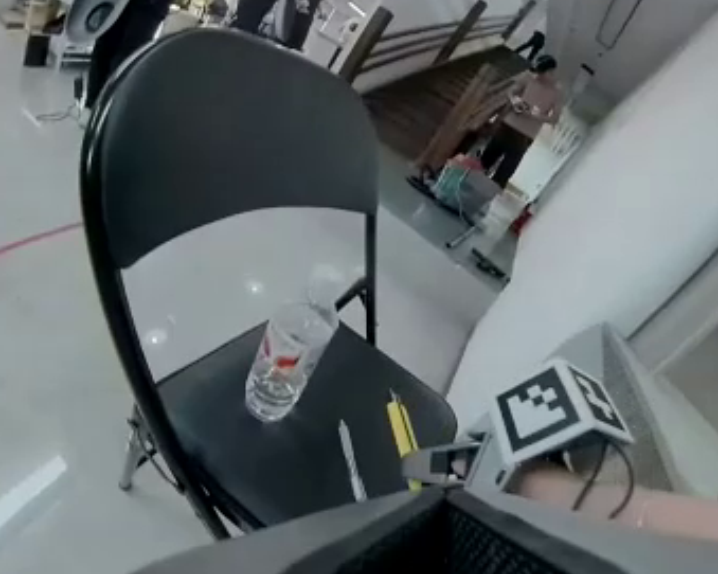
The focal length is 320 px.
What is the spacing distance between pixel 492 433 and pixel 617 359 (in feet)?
1.083

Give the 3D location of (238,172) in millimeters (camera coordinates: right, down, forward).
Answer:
(-127, -119, 336)

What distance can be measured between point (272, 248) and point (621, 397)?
1572 mm

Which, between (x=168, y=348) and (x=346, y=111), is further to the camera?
(x=168, y=348)

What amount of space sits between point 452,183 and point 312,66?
2.346 m

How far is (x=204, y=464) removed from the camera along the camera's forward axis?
1.106ft

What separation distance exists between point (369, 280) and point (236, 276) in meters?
0.939

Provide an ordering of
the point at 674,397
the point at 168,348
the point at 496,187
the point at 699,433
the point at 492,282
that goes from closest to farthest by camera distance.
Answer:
the point at 699,433 < the point at 674,397 < the point at 168,348 < the point at 492,282 < the point at 496,187

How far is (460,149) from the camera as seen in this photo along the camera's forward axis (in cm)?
312.9

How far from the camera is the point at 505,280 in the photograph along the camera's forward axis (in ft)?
5.855

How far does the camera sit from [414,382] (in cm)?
58.2

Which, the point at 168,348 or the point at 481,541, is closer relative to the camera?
the point at 481,541

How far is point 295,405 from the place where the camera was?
0.450m

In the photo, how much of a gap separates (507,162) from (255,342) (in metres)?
2.796

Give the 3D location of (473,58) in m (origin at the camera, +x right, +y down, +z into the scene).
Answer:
(1.687, -3.946, 4.688)

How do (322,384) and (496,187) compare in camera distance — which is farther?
(496,187)

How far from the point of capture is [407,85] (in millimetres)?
4165

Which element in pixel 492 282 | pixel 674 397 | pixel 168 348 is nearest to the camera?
pixel 674 397

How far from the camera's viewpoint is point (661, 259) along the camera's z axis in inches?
15.12

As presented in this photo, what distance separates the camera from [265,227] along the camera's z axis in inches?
69.96

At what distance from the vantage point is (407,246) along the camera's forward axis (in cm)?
176.6

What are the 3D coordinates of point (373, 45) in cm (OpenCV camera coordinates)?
(3.6, -286.2, 345.3)

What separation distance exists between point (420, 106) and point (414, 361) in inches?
147.56
